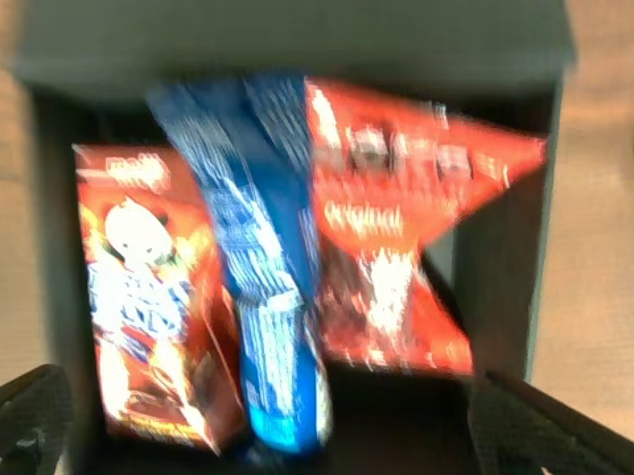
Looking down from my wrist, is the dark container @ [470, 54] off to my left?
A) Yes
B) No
B) No
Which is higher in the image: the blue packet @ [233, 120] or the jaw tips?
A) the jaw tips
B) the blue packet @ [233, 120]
B) the blue packet @ [233, 120]
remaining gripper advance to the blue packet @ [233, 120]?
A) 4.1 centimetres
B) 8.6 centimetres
B) 8.6 centimetres
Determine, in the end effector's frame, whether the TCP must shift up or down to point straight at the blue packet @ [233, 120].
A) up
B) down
A) up
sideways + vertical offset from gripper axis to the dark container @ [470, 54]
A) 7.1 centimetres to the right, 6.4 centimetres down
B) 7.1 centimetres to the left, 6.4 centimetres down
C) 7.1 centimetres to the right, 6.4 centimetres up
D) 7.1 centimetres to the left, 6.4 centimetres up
C) 7.1 centimetres to the right, 6.4 centimetres up
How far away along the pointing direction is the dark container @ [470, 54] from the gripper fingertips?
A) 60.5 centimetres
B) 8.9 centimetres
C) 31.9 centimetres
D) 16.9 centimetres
B) 8.9 centimetres
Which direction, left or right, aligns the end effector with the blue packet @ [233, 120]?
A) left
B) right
A) left
